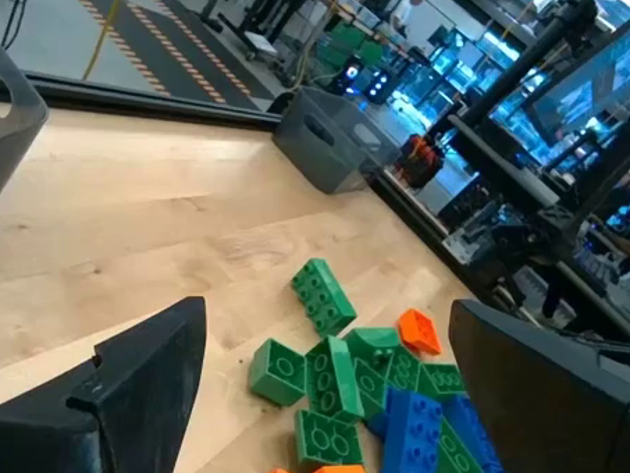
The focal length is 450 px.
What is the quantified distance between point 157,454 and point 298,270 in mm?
371

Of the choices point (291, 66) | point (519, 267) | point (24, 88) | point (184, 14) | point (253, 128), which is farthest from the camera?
point (291, 66)

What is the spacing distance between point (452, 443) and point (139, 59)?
3.05 meters

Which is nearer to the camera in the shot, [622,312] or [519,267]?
[519,267]

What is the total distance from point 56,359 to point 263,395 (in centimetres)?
13.2

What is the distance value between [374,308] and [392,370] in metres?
0.12

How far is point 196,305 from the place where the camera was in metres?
0.10

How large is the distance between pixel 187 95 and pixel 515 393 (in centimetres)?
311.2

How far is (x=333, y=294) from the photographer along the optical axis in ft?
1.27

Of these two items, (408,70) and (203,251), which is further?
(408,70)

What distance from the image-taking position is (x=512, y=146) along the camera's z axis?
129.2 cm

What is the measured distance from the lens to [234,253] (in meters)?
0.39

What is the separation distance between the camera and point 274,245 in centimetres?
44.9

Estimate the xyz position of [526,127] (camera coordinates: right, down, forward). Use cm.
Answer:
(60.8, -31.5, 134.5)

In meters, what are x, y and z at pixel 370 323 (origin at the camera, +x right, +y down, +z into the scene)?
(0.056, 0.090, 0.466)

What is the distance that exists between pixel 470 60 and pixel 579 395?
15.612 ft

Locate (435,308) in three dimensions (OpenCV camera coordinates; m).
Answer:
(0.160, 0.096, 0.611)

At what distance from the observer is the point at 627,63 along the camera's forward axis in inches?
50.23

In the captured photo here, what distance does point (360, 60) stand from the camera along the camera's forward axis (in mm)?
4482

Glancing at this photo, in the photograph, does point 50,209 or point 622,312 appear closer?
point 50,209

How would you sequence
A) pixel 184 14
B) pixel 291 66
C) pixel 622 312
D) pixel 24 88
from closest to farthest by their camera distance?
pixel 24 88 < pixel 622 312 < pixel 184 14 < pixel 291 66

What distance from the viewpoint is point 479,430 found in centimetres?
40.4

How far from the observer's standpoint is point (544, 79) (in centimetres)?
118.4
